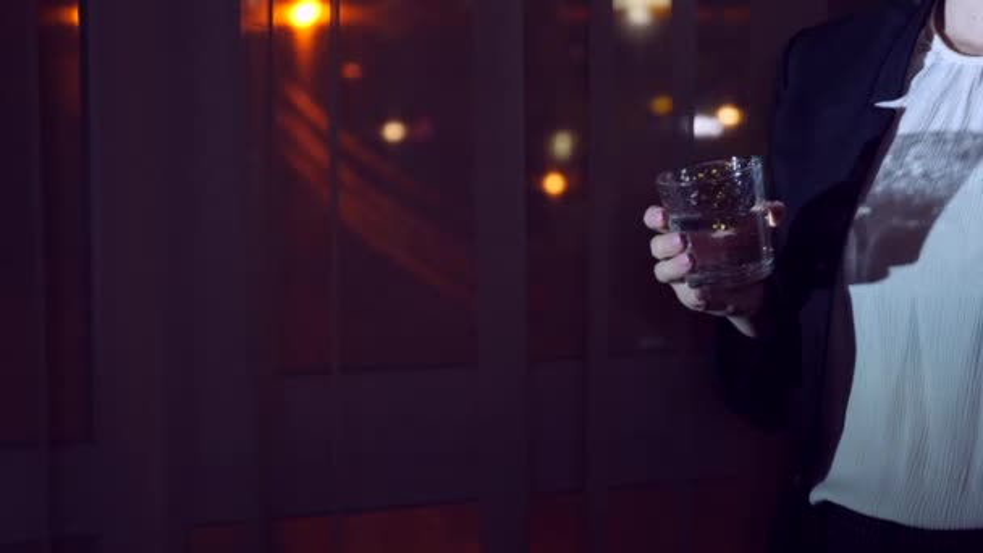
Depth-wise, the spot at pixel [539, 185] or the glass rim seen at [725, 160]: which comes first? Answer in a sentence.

The glass rim seen at [725, 160] is closest.

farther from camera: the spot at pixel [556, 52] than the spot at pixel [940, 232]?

yes

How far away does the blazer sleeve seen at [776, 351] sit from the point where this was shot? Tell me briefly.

Approximately 0.967 m.

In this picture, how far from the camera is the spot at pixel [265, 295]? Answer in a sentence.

I'd estimate 0.897 m.

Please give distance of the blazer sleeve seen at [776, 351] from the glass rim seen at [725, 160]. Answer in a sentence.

I'd say 0.192 m.

